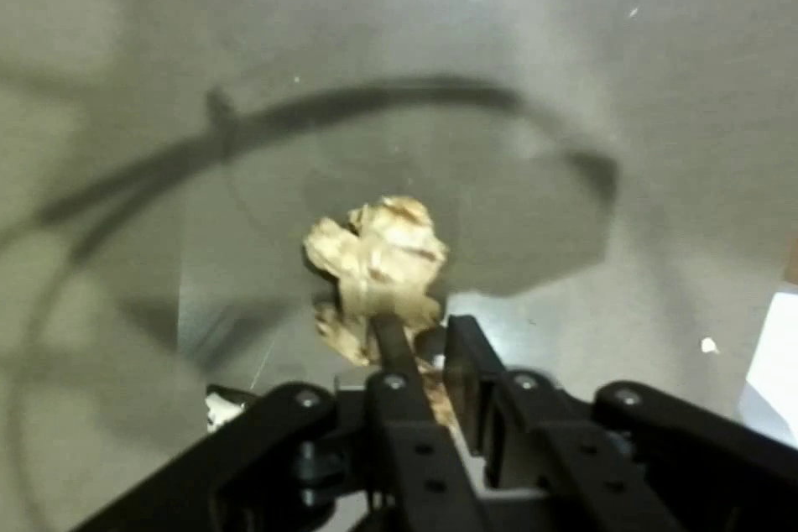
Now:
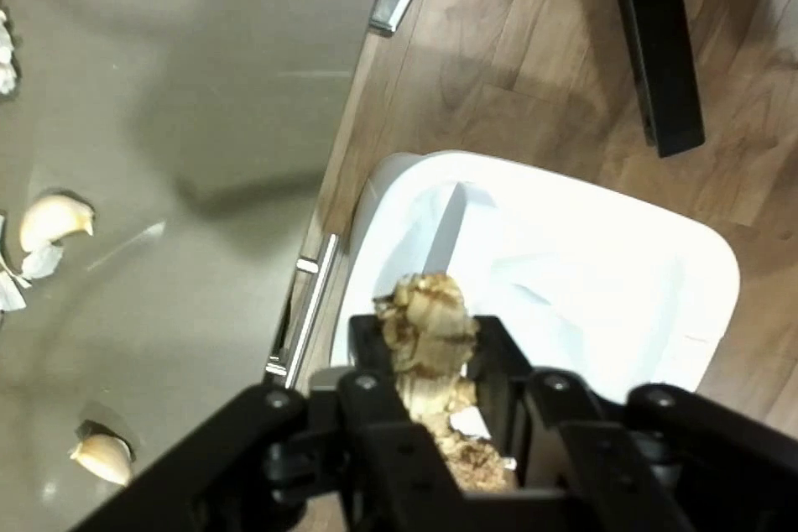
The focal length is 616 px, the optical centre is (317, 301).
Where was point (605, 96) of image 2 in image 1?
hidden
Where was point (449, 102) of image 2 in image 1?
hidden
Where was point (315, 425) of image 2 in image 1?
on the gripper
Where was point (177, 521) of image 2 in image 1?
on the gripper
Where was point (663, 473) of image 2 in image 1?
on the gripper
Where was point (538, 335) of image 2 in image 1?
hidden
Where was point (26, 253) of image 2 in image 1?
out of view
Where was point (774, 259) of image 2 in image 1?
out of view
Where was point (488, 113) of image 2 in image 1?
hidden
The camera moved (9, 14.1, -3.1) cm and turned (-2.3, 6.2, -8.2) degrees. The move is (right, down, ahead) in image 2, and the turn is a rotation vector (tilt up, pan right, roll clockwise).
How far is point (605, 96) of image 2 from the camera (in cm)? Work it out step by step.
Same point in image 1: hidden, so can't triangulate
Depth ≈ 107.4 cm
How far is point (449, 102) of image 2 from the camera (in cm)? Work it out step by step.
Same point in image 1: hidden, so can't triangulate
Depth ≈ 107.4 cm
